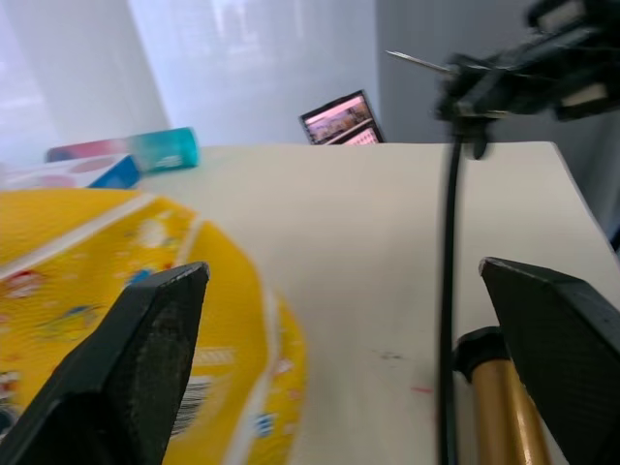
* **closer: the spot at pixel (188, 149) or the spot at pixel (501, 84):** The spot at pixel (501, 84)
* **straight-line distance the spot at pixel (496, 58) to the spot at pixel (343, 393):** 18.5 cm
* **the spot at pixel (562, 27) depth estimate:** 17.1 cm
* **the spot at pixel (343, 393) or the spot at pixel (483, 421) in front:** The spot at pixel (483, 421)
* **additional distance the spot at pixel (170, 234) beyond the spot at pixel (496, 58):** 3.1 cm
